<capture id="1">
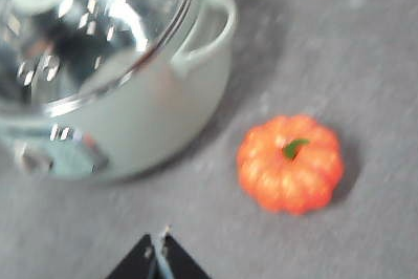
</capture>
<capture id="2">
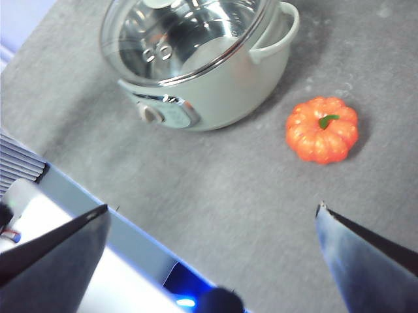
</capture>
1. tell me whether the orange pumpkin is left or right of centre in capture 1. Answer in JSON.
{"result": "right"}
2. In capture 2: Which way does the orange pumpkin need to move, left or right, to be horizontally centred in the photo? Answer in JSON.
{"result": "left"}
